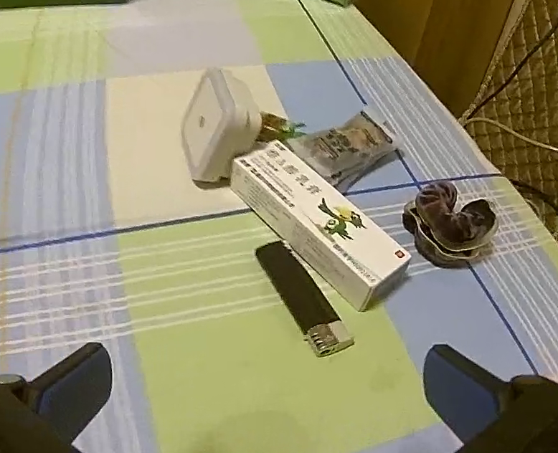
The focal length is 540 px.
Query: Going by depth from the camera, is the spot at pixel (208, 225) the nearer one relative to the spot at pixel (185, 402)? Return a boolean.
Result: False
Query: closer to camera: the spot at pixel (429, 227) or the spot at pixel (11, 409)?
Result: The spot at pixel (11, 409)
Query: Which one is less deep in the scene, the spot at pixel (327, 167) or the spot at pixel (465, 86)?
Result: The spot at pixel (327, 167)
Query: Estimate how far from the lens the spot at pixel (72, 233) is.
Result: 32.5 cm
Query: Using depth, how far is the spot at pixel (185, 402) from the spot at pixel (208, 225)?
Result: 12.3 cm
